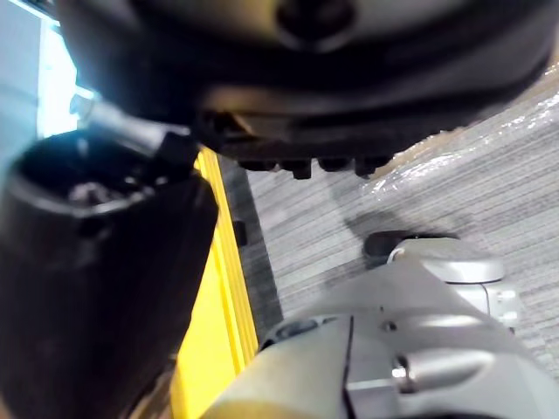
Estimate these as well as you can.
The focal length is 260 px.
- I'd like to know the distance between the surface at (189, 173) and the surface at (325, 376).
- 2.2 in.
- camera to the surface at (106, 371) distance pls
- 1.9 in.
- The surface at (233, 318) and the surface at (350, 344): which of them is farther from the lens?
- The surface at (233, 318).
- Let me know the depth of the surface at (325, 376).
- 2.4 in.
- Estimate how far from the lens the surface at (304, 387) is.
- 2.3 in.
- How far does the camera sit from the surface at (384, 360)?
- 2.5 in.
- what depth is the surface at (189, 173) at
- 2.2 in.
